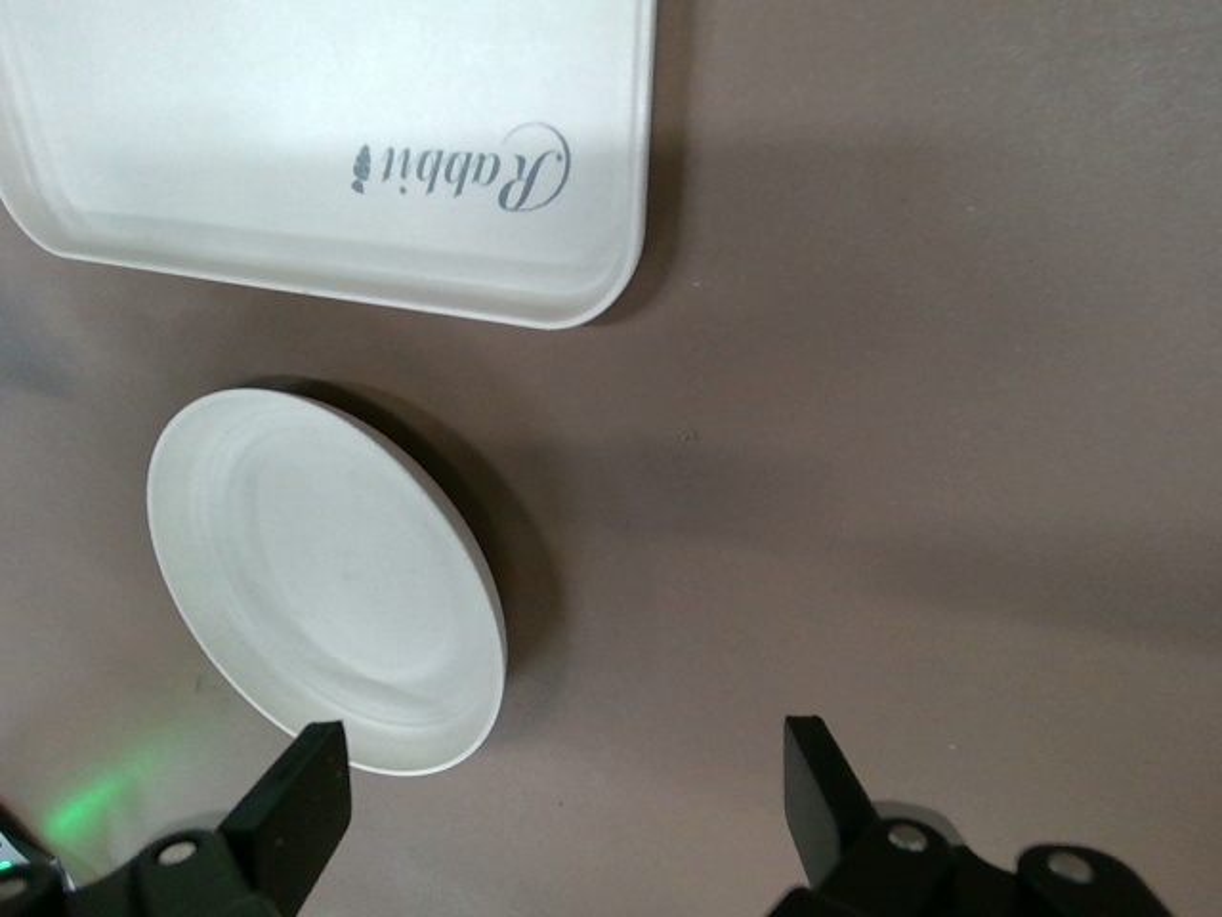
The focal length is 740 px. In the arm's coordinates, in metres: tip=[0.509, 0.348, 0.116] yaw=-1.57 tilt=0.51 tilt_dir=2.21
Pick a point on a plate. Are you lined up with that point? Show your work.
Plate: pixel (325, 572)
Spot straight below the gripper: (718, 507)
Gap right in the picture ≈ -0.196 m
Gap up in the picture ≈ -0.074 m
Picture right, in the arm's axes = (cos(yaw), sin(yaw)) = (cos(-1.57), sin(-1.57)) = (0.001, -1.000)
Picture up, in the arm's axes = (-sin(yaw), cos(yaw)) = (1.000, 0.001)
Move = gap right × picture right + gap up × picture up = -0.196 × (0.001, -1.000) + (-0.074) × (1.000, 0.001) = (-0.074, 0.196) m
New position = tip + move = (0.509, 0.348) + (-0.074, 0.196) = (0.435, 0.544) m
Distance to move = √((-0.074)² + 0.196²) = 0.210 m
Lined up (within 0.02 m)? 0.210 ≥ 0.02, so no
